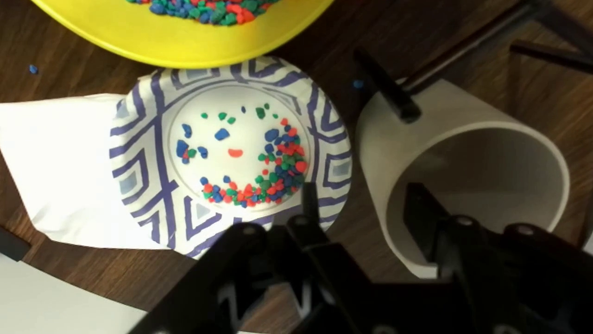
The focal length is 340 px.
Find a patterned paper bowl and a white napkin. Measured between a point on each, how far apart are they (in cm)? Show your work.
Patterned paper bowl: pixel (173, 95), depth ≈ 20.9 cm
White napkin: pixel (54, 130), depth ≈ 23.9 cm
Offset in the image plane ≈ 9.7 cm
Depth offset = 23.9 - 20.9 = 3.0 cm
Straight-line distance = √(offset in the image plane² + depth offset²) = √(9.7² + 3.0²) = 10.2 cm
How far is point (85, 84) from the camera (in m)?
0.23
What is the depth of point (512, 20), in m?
0.12
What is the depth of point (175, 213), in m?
0.25
